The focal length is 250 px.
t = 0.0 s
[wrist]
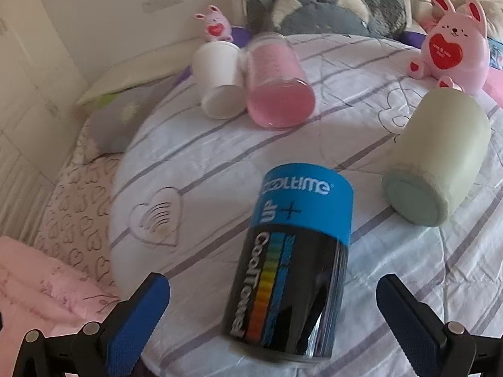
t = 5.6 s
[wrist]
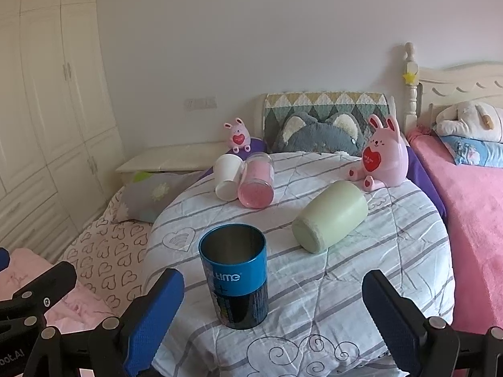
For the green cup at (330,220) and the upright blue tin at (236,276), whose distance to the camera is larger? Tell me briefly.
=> I'd go with the green cup.
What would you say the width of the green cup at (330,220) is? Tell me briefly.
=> Approximately 7.3 cm.
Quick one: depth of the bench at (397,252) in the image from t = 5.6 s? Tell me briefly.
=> Maybe 32.4 cm.
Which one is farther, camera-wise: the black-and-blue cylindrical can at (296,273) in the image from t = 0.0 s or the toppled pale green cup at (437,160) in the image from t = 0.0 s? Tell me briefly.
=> The toppled pale green cup is the more distant one.
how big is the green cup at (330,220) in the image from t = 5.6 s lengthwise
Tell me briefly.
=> It comes to about 12.3 cm.
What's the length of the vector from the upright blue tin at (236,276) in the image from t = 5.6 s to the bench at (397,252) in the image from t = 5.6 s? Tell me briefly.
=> I get 24.2 cm.
